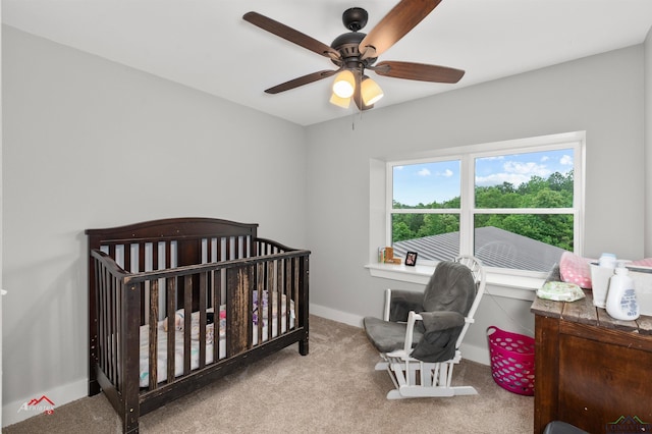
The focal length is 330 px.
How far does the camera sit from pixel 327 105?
126 inches

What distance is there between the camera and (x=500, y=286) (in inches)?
102

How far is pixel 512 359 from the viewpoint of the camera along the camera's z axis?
223 centimetres

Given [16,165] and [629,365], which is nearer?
[629,365]

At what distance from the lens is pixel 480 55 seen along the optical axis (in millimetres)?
2232

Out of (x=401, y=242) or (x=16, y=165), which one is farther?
(x=401, y=242)

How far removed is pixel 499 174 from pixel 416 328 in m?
1.56

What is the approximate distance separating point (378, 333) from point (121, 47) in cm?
254

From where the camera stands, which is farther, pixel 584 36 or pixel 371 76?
pixel 371 76

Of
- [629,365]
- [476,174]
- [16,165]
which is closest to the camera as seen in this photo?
[629,365]

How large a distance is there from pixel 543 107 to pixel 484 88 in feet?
1.54

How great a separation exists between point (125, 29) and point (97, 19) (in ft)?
0.46

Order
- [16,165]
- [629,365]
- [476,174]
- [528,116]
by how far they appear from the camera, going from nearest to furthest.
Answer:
[629,365], [16,165], [528,116], [476,174]

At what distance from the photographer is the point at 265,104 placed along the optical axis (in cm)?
317

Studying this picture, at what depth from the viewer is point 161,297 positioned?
2.60 metres

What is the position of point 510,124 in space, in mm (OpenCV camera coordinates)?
(1426, -711, 2557)

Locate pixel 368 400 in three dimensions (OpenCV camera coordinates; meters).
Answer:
(0.27, 1.19, 2.15)

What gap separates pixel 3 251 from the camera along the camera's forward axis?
6.40 ft

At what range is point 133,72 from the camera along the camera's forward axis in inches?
96.0

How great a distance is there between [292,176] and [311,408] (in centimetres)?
238

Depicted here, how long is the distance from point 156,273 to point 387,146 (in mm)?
2313

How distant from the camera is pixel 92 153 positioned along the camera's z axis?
7.39 ft

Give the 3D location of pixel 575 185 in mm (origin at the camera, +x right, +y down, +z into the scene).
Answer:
(1912, -239, 2545)
